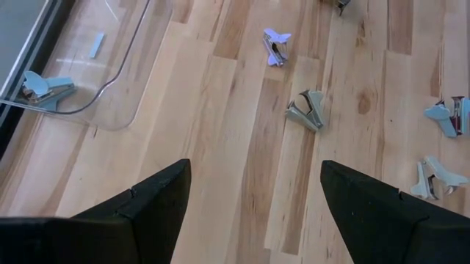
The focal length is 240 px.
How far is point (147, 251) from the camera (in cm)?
6.5
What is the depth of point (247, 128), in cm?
33.4
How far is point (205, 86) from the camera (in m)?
0.348
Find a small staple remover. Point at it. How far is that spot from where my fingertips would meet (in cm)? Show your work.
Where the fingertips would meet: at (258, 175), depth ≈ 11.0 cm
Small staple remover: at (311, 119), depth ≈ 32.6 cm
Ahead = object depth - fingertip depth = 32.6 - 11.0 = 21.6 cm
Right of the fingertips ≈ 9.2 cm
Down from the fingertips ≈ -3.9 cm
Straight-line distance = sqrt(ahead^2 + right^2 + down^2) = sqrt(21.6^2 + 9.2^2 + (-3.9)^2) = 23.8 cm
